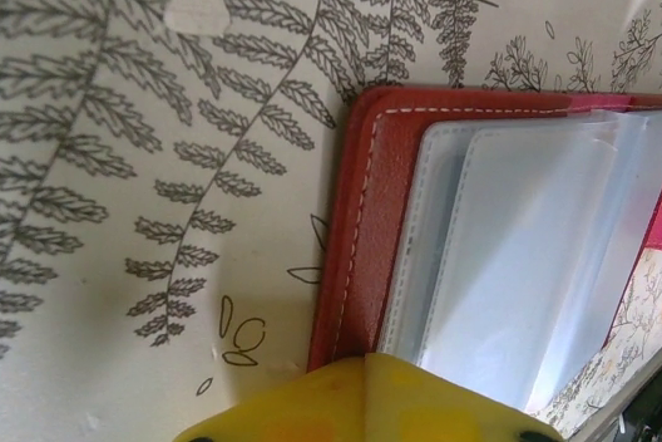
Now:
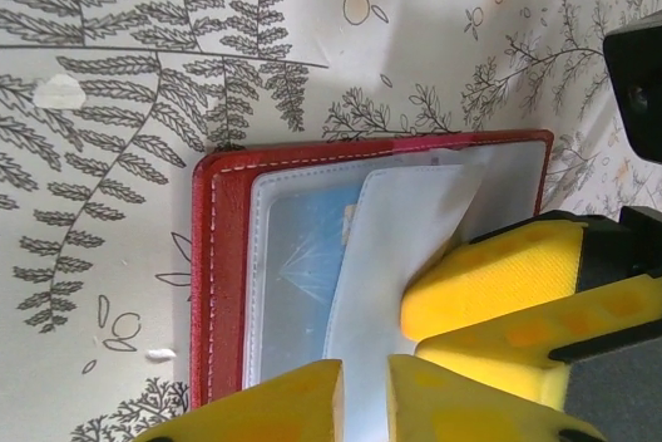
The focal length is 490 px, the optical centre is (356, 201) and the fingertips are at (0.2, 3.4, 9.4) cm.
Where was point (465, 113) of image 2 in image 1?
[613, 78]
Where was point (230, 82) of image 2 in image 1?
[396, 14]
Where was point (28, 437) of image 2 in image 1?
out of view
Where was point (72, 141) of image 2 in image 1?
[208, 83]
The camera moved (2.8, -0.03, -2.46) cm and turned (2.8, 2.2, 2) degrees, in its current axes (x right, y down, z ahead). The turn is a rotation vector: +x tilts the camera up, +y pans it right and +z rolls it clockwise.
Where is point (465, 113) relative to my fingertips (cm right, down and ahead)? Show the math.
Same point in image 1: (613, 78)
Lens distortion: small
With the camera's turn undone = (613, 78) rotated by (-2.8, -2.2, -2) degrees = (583, 97)
Shift in x = 583 - 465 = 118 px
Pixels from centre = 583 - 356 = 227 px
Depth = (focal length * move right - pixels from centre * move ahead) / shift = (490 * 2.8 - 227 * (-2.46)) / 118 = (1372 - (-558.42)) / 118 = 1930.42 / 118 = 16.4 cm
Right of the camera = (x - centre x) * depth / focal length = (465 - 356) * 16.4 / 490 = 3.6 cm
Down from the camera = (y - centre y) * depth / focal length = (113 - 201) * 16.4 / 490 = -2.9 cm
Offset = (right, down, depth) - fingertips = (3.6, -2.9, 16.4) - (0.2, 3.4, 9.4) = (3.4, -6.3, 7.0) cm
Is that point where the fingertips would close? no
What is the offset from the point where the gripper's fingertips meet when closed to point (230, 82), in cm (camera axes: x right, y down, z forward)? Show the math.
Same point in image 1: (396, 14)
Lens distortion: small
With the camera's turn undone = (396, 14) rotated by (-2.8, -2.2, -2) degrees = (371, 40)
Shift in x = 371 - 230 = 141 px
Pixels from centre = 371 - 356 = 15 px
Depth = (focal length * move right - pixels from centre * move ahead) / shift = (490 * 2.8 - 15 * (-2.46)) / 141 = (1372 - (-36.9)) / 141 = 1408.9 / 141 = 10.0 cm
Right of the camera = (x - centre x) * depth / focal length = (230 - 356) * 10.0 / 490 = -2.6 cm
Down from the camera = (y - centre y) * depth / focal length = (82 - 201) * 10.0 / 490 = -2.4 cm
Offset = (right, down, depth) - fingertips = (-2.6, -2.4, 10.0) - (0.2, 3.4, 9.4) = (-2.8, -5.8, 0.6) cm
Is that point where the fingertips would close? no
